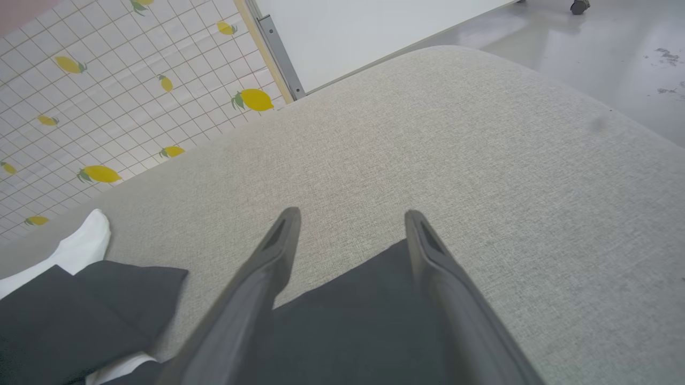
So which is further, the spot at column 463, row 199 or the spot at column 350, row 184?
spot at column 350, row 184
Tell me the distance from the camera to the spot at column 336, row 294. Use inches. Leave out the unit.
7.3
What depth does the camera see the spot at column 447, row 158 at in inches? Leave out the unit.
9.6
